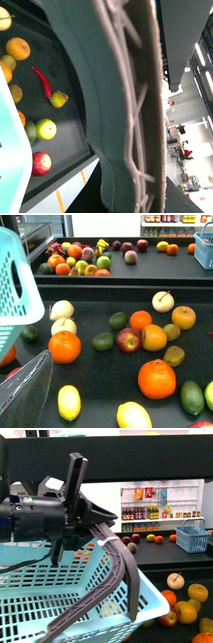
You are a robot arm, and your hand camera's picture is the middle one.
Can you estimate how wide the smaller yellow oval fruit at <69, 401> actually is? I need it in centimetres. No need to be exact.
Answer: Approximately 6 cm
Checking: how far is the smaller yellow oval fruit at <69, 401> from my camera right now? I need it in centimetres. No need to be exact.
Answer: Approximately 53 cm
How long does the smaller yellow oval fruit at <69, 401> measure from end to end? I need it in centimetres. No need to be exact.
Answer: Approximately 8 cm
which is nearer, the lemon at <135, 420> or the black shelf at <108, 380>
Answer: The lemon
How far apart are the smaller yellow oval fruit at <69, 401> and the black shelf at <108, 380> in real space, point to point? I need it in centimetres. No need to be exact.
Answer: Approximately 13 cm
